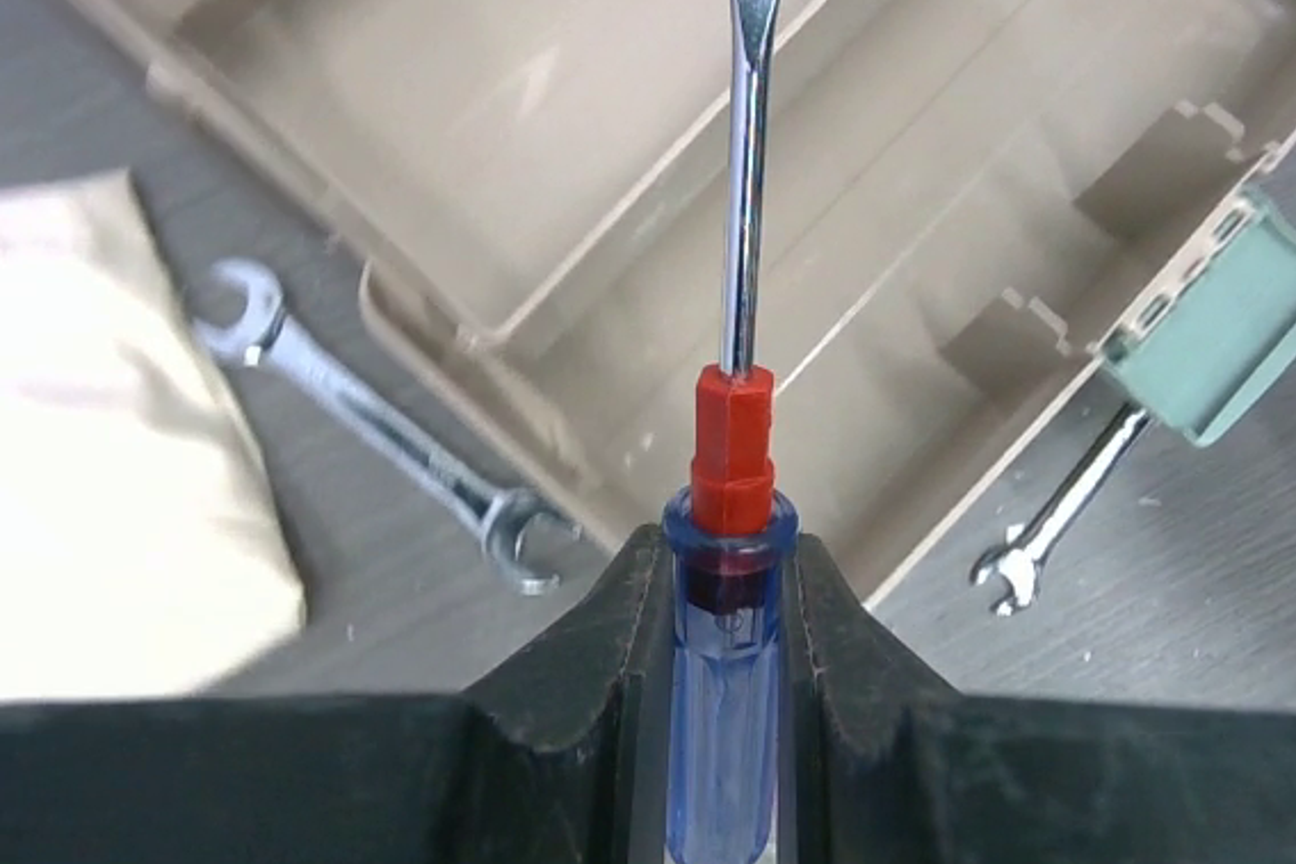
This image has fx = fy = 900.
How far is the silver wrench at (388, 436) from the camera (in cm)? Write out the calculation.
True size ≈ 19.9 cm
Opposite edges: (243, 315), (560, 579)
Apparent size = √((560 - 243)² + (579 - 315)²) = 413 px
Distance from the camera = focal length · true size / apparent size = 900 · 19.9 / 413 = 43.4 cm
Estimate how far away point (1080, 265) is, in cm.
42.5
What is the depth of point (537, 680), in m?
0.08
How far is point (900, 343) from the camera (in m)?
0.42
